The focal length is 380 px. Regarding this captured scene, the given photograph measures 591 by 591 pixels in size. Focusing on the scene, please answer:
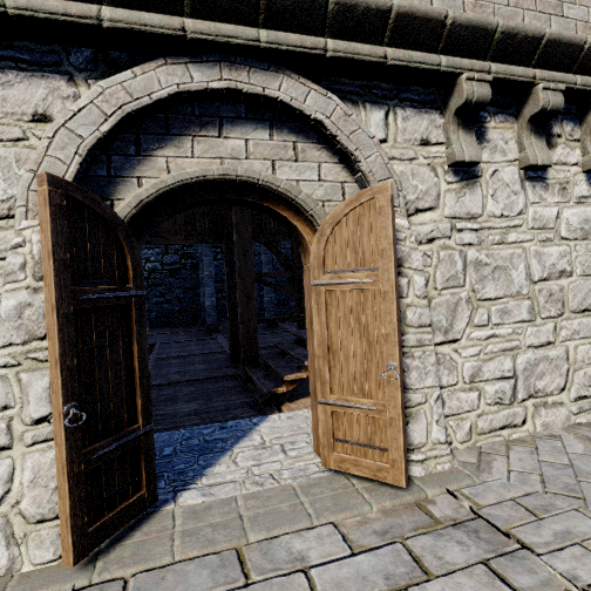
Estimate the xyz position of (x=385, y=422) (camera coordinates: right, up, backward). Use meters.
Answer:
(0.80, -1.13, -3.37)

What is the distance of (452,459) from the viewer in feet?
12.3

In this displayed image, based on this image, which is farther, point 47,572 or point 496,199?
point 496,199

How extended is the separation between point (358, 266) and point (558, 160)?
10.3 feet

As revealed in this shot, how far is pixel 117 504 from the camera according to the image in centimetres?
294

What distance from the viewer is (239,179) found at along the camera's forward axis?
3381mm

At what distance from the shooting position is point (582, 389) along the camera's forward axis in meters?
4.69

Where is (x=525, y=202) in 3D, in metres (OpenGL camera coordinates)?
(2.69, 1.09, -4.37)

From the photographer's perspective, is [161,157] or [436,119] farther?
[436,119]

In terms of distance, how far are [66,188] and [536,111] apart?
465 centimetres

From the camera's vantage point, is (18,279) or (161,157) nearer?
(18,279)

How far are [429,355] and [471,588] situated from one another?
5.96 feet

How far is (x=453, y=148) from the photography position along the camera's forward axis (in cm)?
392

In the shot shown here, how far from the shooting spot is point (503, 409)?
14.2ft

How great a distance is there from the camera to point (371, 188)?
3258 mm

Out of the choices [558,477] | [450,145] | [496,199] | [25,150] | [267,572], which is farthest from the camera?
[496,199]

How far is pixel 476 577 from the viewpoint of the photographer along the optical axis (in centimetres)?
246

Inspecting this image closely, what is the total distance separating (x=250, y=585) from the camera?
2.48m

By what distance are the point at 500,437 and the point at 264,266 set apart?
12422 millimetres

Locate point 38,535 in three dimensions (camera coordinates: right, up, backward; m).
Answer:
(-1.85, -1.72, -2.74)

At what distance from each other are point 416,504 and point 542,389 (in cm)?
235

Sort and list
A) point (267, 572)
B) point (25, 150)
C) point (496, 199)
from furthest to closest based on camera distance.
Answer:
point (496, 199) → point (25, 150) → point (267, 572)

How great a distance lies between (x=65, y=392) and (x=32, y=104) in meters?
2.22
